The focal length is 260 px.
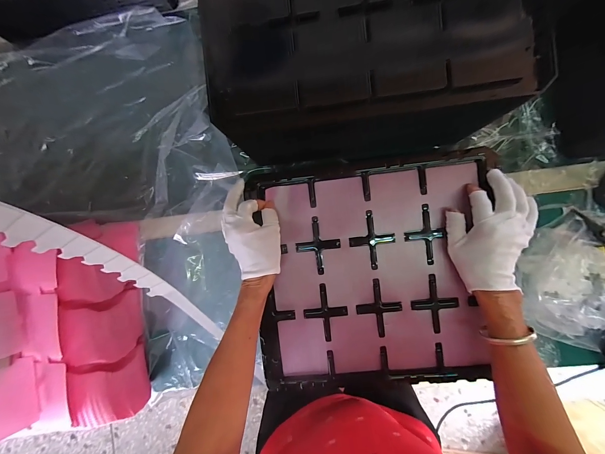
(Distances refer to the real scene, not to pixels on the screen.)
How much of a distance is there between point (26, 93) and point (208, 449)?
0.747m

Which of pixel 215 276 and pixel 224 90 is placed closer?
pixel 224 90

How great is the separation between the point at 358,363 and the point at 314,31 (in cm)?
45.5

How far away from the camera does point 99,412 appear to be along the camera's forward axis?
1.362 ft

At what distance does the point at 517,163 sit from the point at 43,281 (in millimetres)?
770

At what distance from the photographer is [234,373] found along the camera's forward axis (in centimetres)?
31.4

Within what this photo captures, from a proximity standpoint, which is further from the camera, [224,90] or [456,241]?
[456,241]

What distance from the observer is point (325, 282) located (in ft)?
1.320

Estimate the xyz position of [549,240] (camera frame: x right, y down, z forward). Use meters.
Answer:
(0.391, 0.021, 0.413)

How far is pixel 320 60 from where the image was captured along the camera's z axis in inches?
12.52

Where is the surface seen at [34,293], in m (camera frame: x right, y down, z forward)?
(-0.404, 0.100, 0.393)

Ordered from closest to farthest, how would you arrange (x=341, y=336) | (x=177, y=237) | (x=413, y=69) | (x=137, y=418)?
1. (x=413, y=69)
2. (x=341, y=336)
3. (x=177, y=237)
4. (x=137, y=418)

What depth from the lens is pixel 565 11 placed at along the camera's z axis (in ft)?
1.376

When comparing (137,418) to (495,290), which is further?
(137,418)

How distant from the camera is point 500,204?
13.31 inches

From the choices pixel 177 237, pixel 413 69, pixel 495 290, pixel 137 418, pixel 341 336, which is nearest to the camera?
pixel 413 69

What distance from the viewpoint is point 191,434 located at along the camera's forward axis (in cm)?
28.5

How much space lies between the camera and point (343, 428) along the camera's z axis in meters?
0.324

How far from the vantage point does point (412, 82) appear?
297mm

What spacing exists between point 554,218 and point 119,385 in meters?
0.756

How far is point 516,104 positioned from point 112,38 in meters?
0.710

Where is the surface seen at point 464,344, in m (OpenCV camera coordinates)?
(0.240, 0.175, 0.387)

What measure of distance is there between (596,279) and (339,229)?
43.2 centimetres
